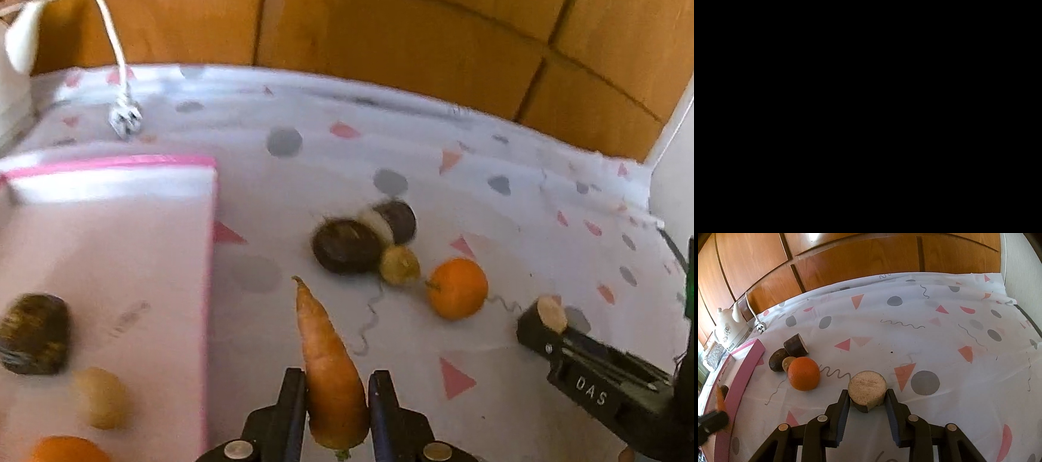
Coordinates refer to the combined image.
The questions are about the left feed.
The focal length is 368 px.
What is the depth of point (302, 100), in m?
0.374
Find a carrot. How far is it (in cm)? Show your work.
Location: (332, 375)
Opposite edges: (303, 370), (354, 363)
Apparent size = √((354 - 303)² + (370 - 363)²) = 51 px
Real size ≈ 1.6 cm
Depth = focal length · real size / apparent size = 368 · 1.6 / 51 = 11.5 cm
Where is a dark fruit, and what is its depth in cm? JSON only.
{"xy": [33, 325], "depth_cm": 12.7}
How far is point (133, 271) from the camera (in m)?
0.189
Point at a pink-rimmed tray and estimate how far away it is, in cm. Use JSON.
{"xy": [159, 285], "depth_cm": 18.7}
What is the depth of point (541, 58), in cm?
39.0
